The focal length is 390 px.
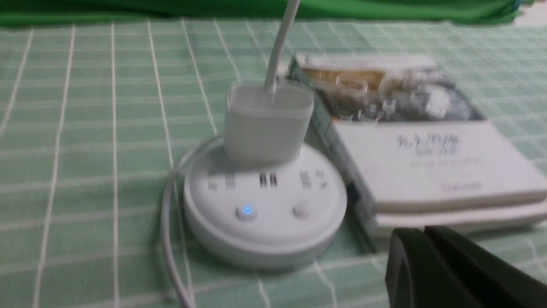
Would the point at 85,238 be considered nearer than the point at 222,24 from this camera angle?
Yes

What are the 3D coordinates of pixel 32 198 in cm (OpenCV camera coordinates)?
(-20.2, 3.3, 32.2)

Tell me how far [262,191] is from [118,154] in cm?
15.6

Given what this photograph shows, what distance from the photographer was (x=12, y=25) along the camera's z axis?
53.3 centimetres

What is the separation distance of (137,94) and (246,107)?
7.57 inches

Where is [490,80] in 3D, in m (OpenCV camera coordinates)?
(0.314, -0.114, 0.566)

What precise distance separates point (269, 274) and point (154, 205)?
115 mm

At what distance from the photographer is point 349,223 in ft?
1.082

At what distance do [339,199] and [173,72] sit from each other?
0.289 metres

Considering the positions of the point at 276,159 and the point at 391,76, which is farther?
the point at 391,76

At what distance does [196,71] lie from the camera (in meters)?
0.496

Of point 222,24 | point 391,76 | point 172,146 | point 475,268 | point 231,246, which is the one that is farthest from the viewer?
point 222,24

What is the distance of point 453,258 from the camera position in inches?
3.84

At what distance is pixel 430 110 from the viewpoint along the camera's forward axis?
0.425 m

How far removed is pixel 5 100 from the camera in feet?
1.363

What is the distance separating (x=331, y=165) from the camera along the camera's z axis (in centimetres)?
34.8

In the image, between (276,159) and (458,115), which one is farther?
(458,115)

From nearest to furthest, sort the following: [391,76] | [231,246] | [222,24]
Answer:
[231,246]
[391,76]
[222,24]

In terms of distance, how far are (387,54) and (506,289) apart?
1.886 ft

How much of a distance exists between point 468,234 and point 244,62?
345 mm

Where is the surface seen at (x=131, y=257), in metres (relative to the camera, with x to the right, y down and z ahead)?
(-0.107, 0.074, 0.289)

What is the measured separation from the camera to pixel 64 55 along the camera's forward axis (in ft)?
1.614

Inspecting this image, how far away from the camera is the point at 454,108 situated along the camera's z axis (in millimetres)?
433
